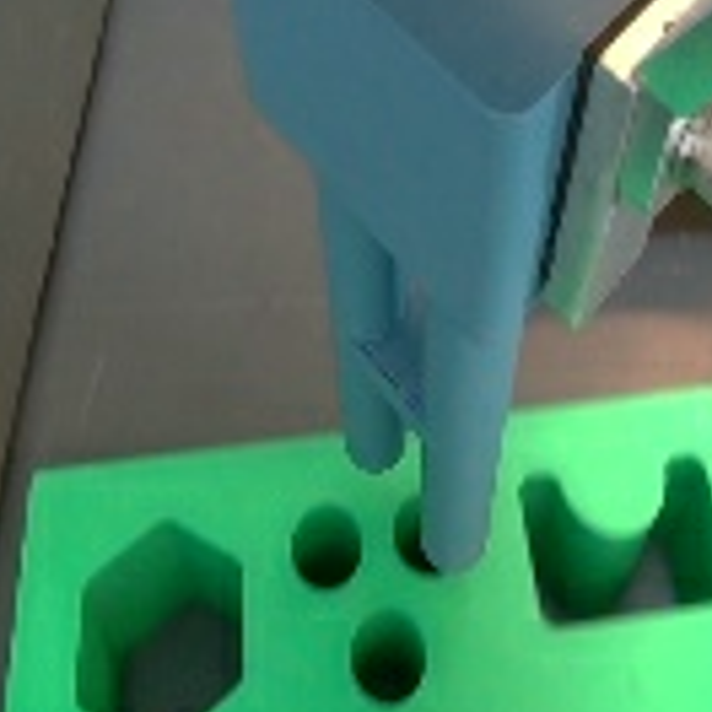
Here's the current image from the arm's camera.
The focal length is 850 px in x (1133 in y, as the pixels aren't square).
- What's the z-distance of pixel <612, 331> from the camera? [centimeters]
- 35.5 centimeters
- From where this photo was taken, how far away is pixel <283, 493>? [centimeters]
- 27.2 centimeters
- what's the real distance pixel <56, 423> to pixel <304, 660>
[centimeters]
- 14.7 centimeters
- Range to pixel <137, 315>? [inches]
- 14.3 inches
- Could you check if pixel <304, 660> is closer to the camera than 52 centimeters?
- yep
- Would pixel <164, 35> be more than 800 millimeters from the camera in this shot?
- nope
